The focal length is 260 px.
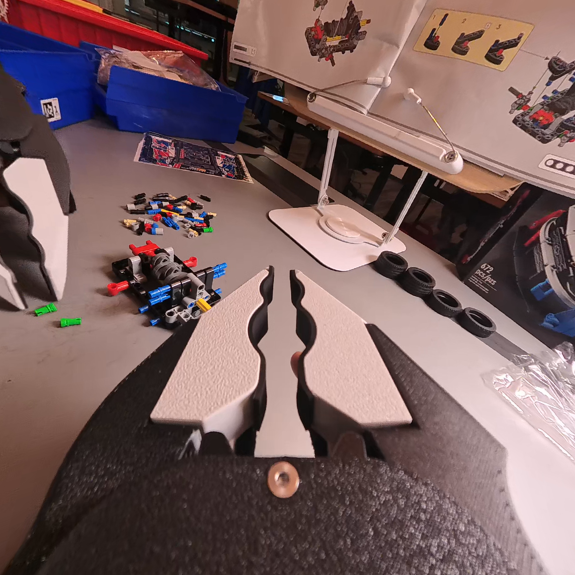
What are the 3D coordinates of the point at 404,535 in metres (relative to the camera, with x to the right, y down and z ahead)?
(0.019, 0.040, 0.042)

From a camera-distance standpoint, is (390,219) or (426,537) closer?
(426,537)

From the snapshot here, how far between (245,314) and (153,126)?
0.622 meters

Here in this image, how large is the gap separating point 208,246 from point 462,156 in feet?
0.979

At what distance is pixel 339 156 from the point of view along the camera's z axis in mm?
1848

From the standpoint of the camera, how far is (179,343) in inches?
3.31

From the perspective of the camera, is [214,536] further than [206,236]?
No

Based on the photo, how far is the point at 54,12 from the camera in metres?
0.541

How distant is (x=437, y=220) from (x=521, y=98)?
6.542 ft

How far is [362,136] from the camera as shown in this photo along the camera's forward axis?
347 millimetres

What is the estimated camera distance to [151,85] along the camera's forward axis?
1.627 ft

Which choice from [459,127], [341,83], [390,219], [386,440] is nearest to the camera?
[386,440]

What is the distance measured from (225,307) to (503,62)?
0.367 meters

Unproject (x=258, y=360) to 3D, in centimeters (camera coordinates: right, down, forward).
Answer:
(-0.9, 2.2, 7.9)

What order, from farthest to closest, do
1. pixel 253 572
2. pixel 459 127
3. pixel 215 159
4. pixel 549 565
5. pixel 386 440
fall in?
pixel 215 159
pixel 459 127
pixel 549 565
pixel 386 440
pixel 253 572

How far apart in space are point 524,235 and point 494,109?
0.195 meters

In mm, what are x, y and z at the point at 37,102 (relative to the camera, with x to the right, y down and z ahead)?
(-362, -266, 384)

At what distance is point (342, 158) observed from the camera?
71.79 inches

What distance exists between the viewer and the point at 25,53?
341mm

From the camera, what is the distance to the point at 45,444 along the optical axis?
13.8 centimetres

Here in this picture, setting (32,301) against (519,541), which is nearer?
(519,541)

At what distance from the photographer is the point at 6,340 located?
17.2cm

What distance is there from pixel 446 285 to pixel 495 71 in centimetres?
26.5
